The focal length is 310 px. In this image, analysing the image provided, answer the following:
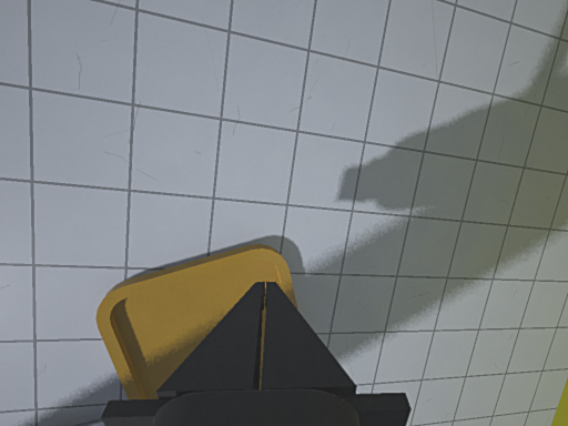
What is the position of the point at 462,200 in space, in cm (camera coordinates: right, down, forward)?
(14.4, -1.0, 25.0)

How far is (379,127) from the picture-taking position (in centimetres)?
21.8

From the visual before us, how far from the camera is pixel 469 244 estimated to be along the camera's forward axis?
10.30 inches

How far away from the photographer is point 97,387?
20.9 centimetres

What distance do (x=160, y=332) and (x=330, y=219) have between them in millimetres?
140

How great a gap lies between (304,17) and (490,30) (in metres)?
0.14

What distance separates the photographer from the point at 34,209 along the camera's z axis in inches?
6.96

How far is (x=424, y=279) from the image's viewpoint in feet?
0.84

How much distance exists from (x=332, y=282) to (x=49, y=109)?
209 millimetres

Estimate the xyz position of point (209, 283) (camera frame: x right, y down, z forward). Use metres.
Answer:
(-0.051, 0.048, 0.209)

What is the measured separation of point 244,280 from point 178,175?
83 millimetres

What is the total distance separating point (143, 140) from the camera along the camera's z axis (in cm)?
18.3

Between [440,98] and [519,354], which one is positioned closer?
[440,98]

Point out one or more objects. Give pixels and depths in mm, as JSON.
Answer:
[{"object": "tray", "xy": [180, 312], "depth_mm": 208}]

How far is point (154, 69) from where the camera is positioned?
0.580ft

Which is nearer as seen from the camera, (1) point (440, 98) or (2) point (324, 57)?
(2) point (324, 57)

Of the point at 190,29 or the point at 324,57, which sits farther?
the point at 324,57

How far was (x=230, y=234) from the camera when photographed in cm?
20.8
